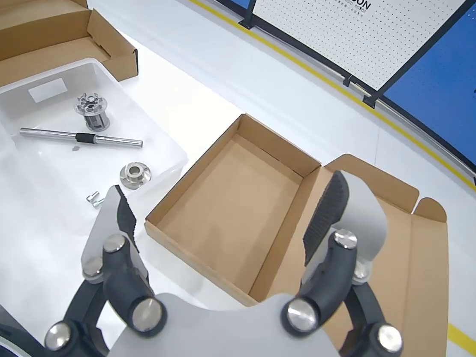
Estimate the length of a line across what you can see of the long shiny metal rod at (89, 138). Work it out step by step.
Physical span ≈ 22.7 cm
Opposite edges: (19, 132), (142, 143)
Span in pixels = √((142 - 19)² + (143 - 132)²) = 123 px
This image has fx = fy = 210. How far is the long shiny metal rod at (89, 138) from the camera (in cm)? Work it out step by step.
Distance = focal length · physical span / span in pixels = 210 · 22.7 / 123 = 38.8 cm
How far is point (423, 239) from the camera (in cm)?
35.4
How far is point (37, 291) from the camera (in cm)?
26.2
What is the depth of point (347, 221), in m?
0.079
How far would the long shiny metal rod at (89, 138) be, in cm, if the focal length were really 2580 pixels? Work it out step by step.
Distance = focal length · physical span / span in pixels = 2580 · 22.7 / 123 = 476.1 cm
